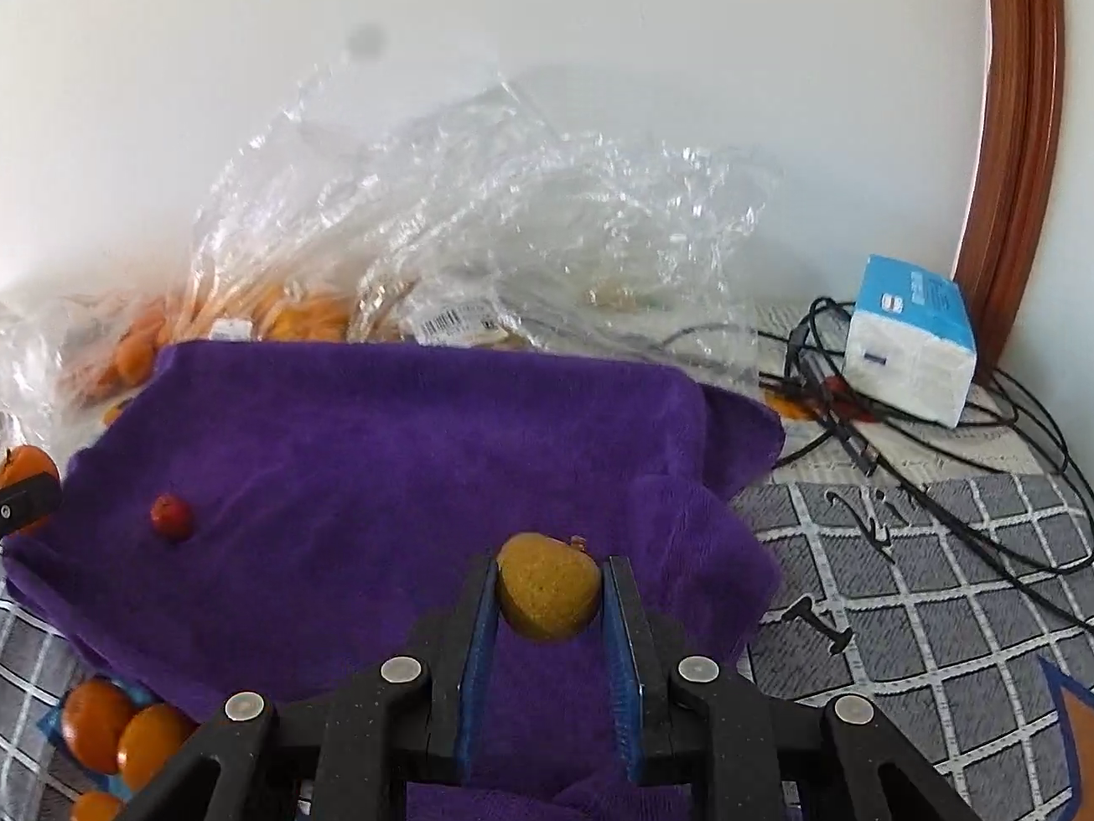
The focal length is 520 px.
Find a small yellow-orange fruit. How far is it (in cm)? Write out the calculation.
Location: (546, 587)
Edges: (549, 537), (549, 641)
Apparent span = 641 - 537 = 104 px
Real span ≈ 2.4 cm
Depth = focal length × real span / apparent span = 520 × 2.4 / 104 = 12.0 cm
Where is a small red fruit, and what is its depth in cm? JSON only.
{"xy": [171, 516], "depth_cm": 20.6}
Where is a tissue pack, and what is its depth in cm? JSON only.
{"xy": [913, 348], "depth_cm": 25.3}
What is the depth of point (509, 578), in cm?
11.3
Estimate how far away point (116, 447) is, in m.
0.233
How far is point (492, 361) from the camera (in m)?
0.264
